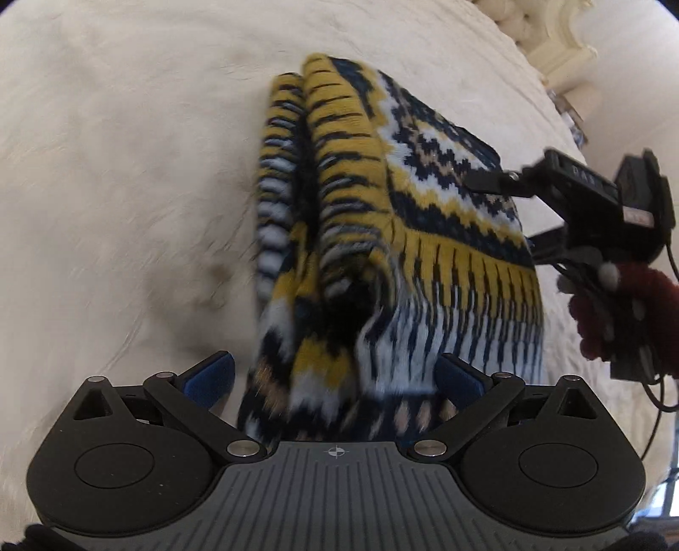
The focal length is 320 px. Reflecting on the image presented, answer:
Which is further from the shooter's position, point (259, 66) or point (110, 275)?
point (259, 66)

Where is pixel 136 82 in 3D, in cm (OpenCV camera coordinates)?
(-11.1, -11.2, 12.3)

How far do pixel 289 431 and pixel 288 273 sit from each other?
0.223 ft

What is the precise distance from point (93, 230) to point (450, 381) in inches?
6.23

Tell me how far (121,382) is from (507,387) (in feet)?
0.44

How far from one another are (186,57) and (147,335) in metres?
0.17

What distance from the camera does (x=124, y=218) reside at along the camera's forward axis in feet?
0.36

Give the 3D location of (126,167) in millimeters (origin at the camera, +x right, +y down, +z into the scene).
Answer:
(-96, -53, 114)

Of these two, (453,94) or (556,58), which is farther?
(556,58)

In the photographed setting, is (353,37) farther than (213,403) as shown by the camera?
Yes

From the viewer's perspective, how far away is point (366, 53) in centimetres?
26.1

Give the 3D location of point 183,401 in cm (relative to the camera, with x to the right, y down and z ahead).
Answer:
(-4.2, 3.2, 7.5)

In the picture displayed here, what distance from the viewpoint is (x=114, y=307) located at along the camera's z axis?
0.10 m

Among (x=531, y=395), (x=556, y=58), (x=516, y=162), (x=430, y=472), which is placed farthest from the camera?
(x=556, y=58)

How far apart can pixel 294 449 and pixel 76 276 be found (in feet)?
0.35

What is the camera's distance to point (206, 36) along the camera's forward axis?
6.20 inches

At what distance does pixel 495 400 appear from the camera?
0.08 metres

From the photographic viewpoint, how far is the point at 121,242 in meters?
0.11

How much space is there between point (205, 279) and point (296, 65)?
0.581ft

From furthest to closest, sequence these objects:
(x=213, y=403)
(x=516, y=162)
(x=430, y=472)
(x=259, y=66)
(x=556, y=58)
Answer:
1. (x=556, y=58)
2. (x=516, y=162)
3. (x=259, y=66)
4. (x=213, y=403)
5. (x=430, y=472)

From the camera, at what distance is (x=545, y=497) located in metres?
0.04

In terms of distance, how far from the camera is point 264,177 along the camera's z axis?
14.8 cm

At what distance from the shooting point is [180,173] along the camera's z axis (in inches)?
5.06
